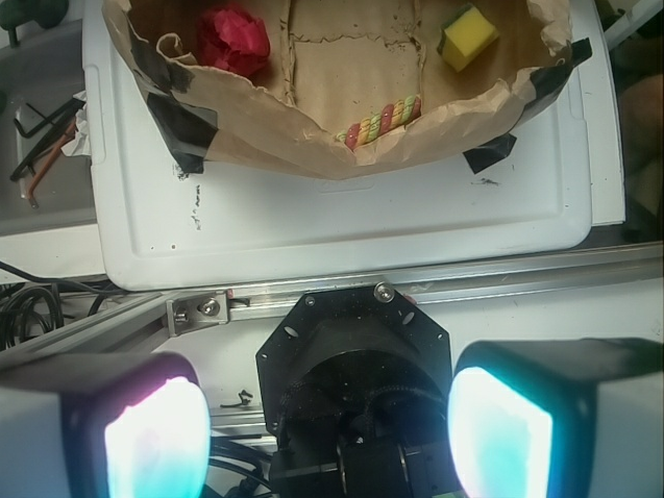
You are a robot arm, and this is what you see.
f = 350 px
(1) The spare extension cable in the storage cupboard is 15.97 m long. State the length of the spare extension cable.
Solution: 15.97 m
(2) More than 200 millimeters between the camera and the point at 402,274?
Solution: Yes
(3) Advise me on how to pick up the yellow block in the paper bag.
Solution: Grip it gently by its opposite sides and lift it straight up so the paper doesn't tear.
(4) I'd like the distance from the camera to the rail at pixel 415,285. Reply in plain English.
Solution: It's roughly 263 millimeters from the lens.
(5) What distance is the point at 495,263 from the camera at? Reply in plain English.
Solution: 261 millimeters.
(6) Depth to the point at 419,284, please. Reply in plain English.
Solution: Estimated at 263 millimeters.
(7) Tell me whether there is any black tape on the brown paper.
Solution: Yes, there is.
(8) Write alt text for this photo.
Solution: A robot gripper with glowing fingertips faces an open brown paper bag holding a few colourful objects on a white plastic surface.
